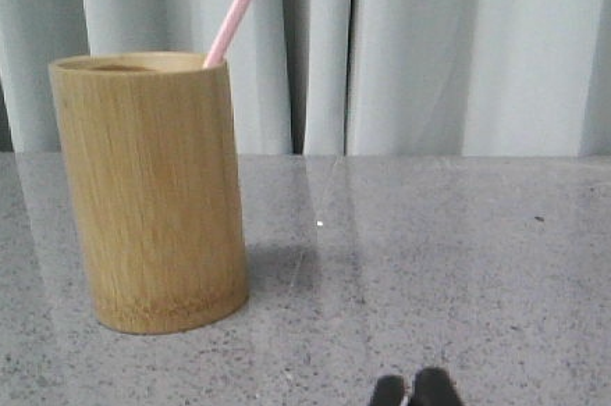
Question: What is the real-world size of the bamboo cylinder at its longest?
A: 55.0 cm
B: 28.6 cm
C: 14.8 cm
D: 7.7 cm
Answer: C

